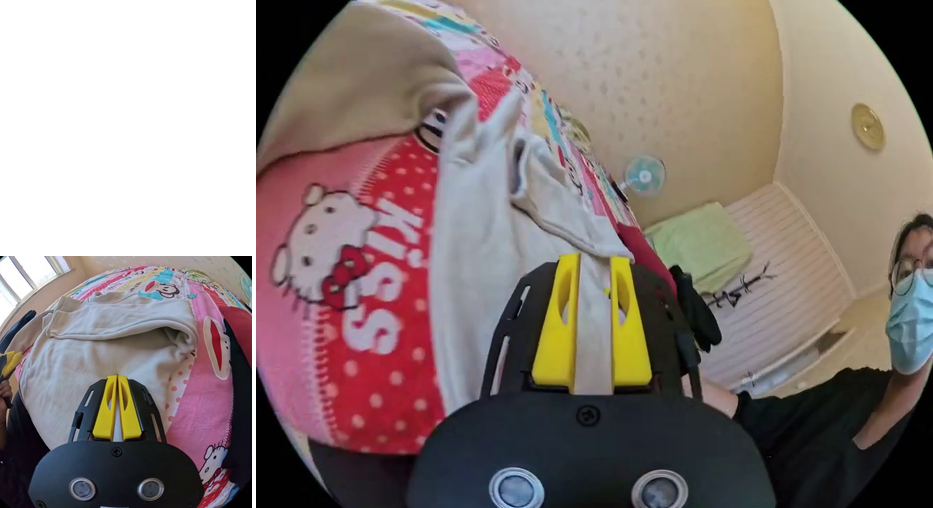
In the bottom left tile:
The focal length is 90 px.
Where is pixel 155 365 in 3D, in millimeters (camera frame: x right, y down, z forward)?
(67, -37, 200)

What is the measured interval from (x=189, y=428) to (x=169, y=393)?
85 mm

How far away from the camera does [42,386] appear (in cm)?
22.7

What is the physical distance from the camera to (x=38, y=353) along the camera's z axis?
0.290 m

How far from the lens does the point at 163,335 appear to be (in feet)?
0.750

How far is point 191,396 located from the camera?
176 millimetres

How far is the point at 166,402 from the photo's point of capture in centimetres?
18.4

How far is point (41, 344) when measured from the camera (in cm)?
30.4

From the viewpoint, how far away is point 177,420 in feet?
0.539

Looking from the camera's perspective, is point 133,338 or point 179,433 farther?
point 133,338

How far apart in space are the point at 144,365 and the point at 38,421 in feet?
1.175

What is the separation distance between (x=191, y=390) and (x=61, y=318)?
558mm

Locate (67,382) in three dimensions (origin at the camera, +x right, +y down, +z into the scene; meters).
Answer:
(-0.154, 0.003, 0.218)

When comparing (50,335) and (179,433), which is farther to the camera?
(50,335)

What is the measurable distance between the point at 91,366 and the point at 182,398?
0.226m

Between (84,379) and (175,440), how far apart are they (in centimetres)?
23.9

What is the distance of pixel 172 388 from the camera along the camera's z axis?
7.66 inches

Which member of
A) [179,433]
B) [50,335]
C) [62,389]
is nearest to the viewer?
[179,433]

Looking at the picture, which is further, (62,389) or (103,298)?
(103,298)

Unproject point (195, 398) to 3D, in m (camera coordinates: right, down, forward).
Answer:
(0.151, 0.036, 0.172)

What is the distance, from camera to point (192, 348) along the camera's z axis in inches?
7.04

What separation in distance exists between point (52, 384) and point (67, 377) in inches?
2.43

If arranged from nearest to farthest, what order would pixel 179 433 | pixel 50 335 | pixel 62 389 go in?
1. pixel 179 433
2. pixel 62 389
3. pixel 50 335
